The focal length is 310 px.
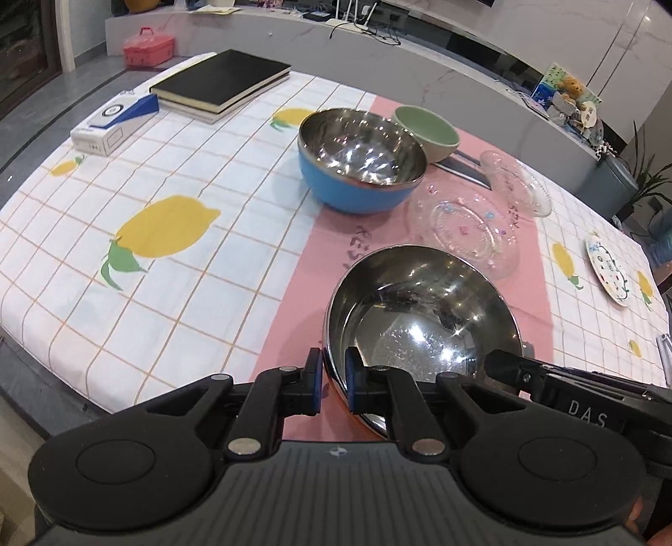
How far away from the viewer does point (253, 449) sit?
0.193 feet

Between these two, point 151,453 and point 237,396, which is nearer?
point 151,453

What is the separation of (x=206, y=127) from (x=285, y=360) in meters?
0.32

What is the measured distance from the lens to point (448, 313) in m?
0.21

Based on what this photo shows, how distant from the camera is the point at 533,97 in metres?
1.26

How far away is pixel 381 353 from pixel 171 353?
0.501ft

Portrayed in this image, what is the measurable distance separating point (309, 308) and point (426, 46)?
1.70 m

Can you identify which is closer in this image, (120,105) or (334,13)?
(120,105)

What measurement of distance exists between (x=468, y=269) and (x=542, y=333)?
186mm

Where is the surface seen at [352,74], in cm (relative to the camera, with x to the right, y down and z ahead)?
(7.8, -100.5, 129.1)

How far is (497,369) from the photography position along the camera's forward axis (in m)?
0.16

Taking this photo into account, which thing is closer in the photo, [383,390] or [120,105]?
[383,390]

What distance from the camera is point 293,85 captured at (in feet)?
1.49

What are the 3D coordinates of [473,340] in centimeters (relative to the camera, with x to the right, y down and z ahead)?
(9.4, 4.1, 19.7)

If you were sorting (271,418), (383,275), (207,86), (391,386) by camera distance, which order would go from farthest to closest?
1. (207,86)
2. (383,275)
3. (391,386)
4. (271,418)

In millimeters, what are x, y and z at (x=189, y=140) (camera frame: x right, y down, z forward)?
(-182, -174, 331)

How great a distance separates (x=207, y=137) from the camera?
33.9 cm

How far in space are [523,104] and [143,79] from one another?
6.363ft

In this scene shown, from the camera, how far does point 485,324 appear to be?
0.19 m

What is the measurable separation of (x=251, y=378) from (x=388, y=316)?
107 millimetres

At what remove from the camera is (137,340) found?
0.668 ft

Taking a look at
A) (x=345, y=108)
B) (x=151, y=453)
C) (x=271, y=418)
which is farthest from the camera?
(x=345, y=108)

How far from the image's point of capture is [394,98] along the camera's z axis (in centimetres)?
134.7
